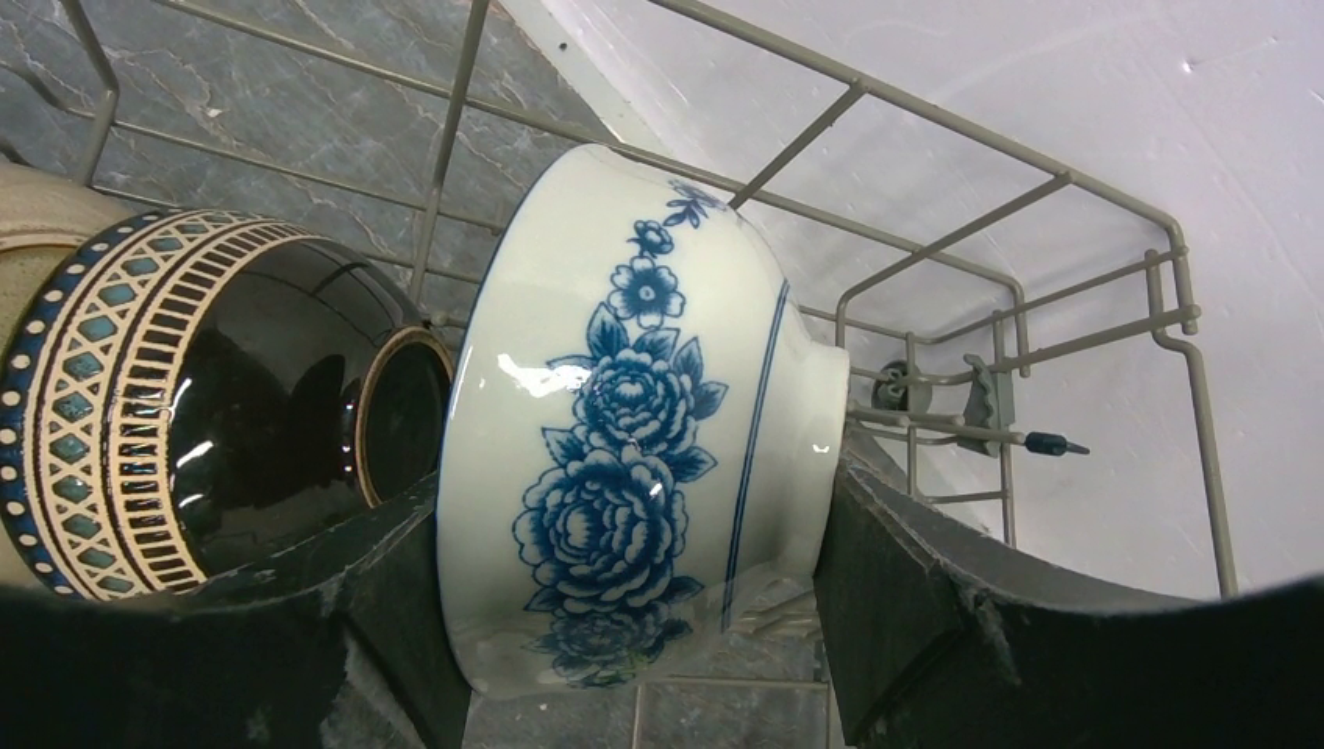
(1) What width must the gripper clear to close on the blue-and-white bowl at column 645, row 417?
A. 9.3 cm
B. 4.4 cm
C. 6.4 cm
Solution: C.
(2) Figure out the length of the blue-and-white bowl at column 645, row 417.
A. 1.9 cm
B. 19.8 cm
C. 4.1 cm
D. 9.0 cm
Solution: D.
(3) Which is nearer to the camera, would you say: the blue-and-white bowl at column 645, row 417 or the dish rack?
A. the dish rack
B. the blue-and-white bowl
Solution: B.
